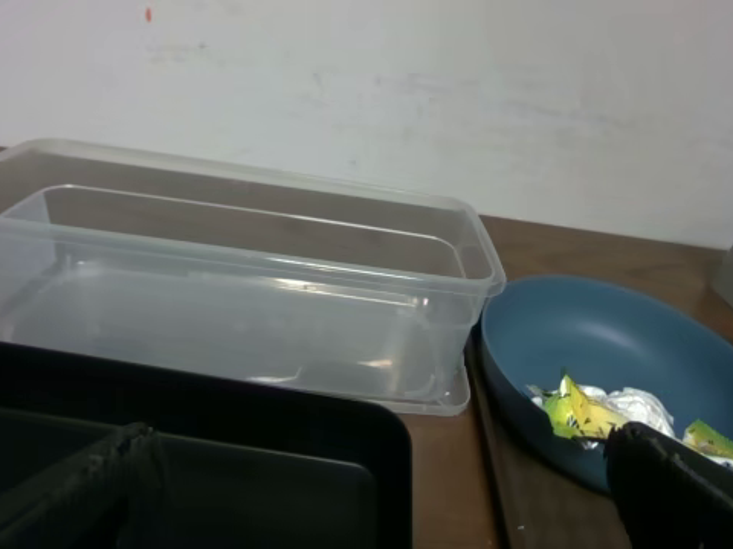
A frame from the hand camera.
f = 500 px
Camera-to-point at (668, 192) range, in mm?
=> 619 millimetres.
Which lies at a shorter distance from the camera: the point at (553, 304) or the point at (501, 173)?
=> The point at (553, 304).
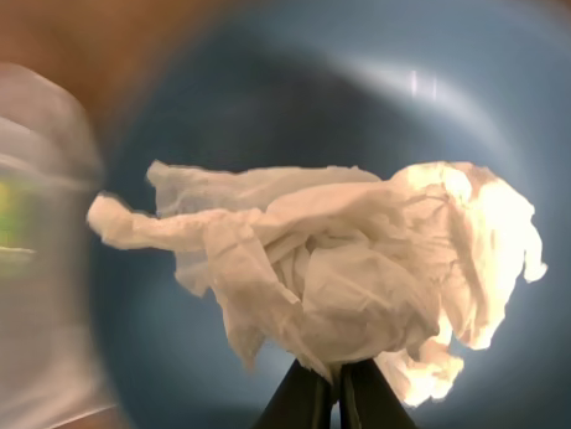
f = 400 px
Camera-to-point at (62, 135) range, in mm?
=> 189 millimetres.
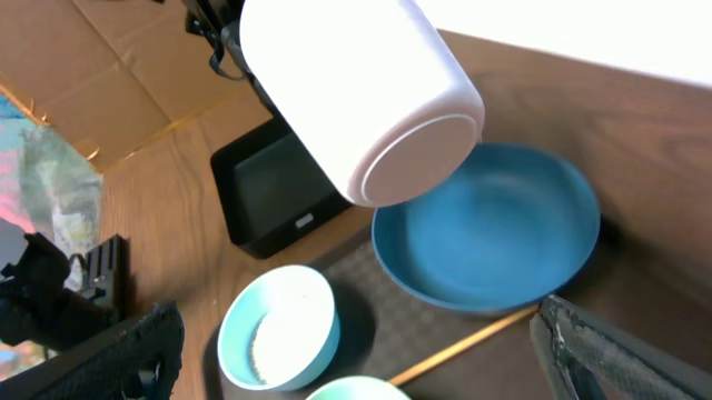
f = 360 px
Camera-to-point at (520, 365) range, in mm?
=> 285 millimetres.
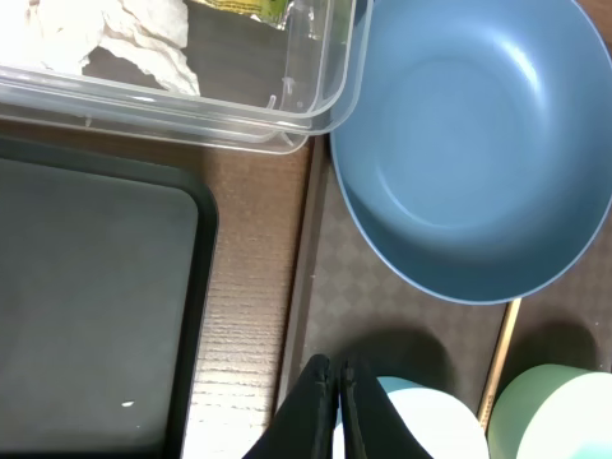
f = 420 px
Camera-to-point at (597, 250) range, in mm?
=> 320 millimetres.
